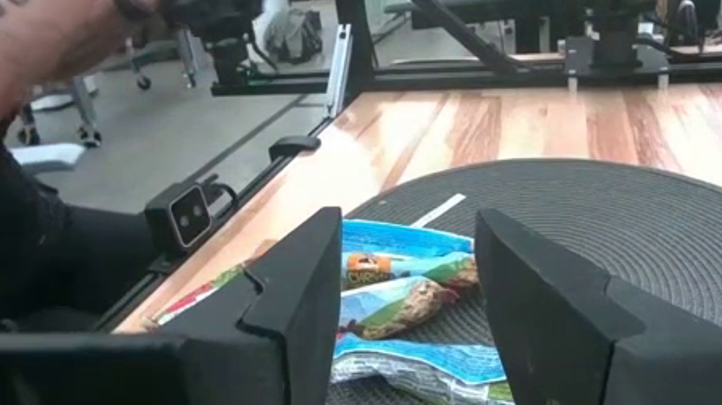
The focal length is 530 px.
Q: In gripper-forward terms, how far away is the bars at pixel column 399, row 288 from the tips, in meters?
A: Looks like 0.170 meters.
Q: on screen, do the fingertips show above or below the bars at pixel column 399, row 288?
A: In the photo, the fingertips are above the bars at pixel column 399, row 288.
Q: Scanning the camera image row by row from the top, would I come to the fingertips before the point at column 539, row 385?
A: Yes.
